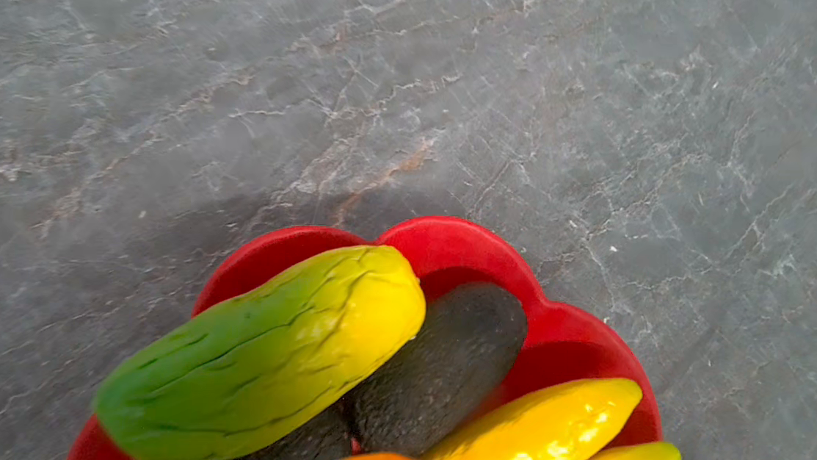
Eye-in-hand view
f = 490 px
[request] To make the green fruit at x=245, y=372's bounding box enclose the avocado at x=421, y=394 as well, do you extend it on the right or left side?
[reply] right
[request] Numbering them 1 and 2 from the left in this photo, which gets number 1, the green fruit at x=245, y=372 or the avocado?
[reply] the green fruit
